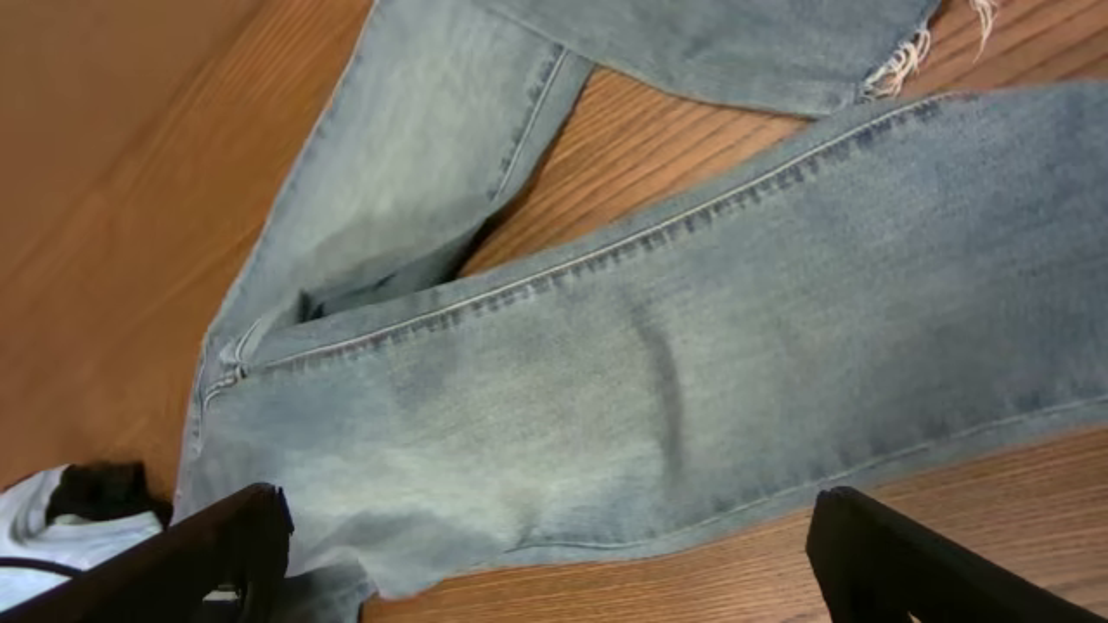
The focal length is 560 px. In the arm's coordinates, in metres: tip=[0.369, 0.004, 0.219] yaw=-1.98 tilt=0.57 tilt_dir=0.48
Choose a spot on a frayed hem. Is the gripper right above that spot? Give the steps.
Frayed hem: at (901, 63)
Where the gripper would land: (740, 348)
Error right in the picture ~ 0.066 m
Error up in the picture ~ 0.137 m
Picture right, in the arm's axes = (cos(yaw), sin(yaw)) = (cos(-1.98), sin(-1.98)) = (-0.398, -0.917)
Picture up, in the arm's axes = (-sin(yaw), cos(yaw)) = (0.917, -0.398)
Move = error right * picture right + error up * picture up = 0.066 * (-0.398, -0.917) + 0.137 * (0.917, -0.398) = (0.099, -0.115) m
Target = tip + move = (0.369, 0.004) + (0.099, -0.115) = (0.468, -0.111) m
Distance to move = sqrt(0.099**2 + (-0.115)**2) = 0.152 m
Lined up (within 0.02 m)? 0.152 >= 0.02, so no
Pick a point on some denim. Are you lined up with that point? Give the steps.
Denim: at (695, 346)
Where the gripper would land: (740, 348)
Error right in the picture ~ -0.023 m
Error up in the picture ~ -0.001 m
Picture right, in the arm's axes = (cos(yaw), sin(yaw)) = (cos(-1.98), sin(-1.98)) = (-0.398, -0.917)
Picture up, in the arm's axes = (-sin(yaw), cos(yaw)) = (0.917, -0.398)
Move = error right * picture right + error up * picture up = -0.023 * (-0.398, -0.917) + (-0.001) * (0.917, -0.398) = (0.008, 0.021) m
Target = tip + move = (0.369, 0.004) + (0.008, 0.021) = (0.377, 0.025) m
Distance to move = sqrt(0.008**2 + 0.021**2) = 0.022 m
Lined up (within 0.02 m)? 0.022 >= 0.02, so no
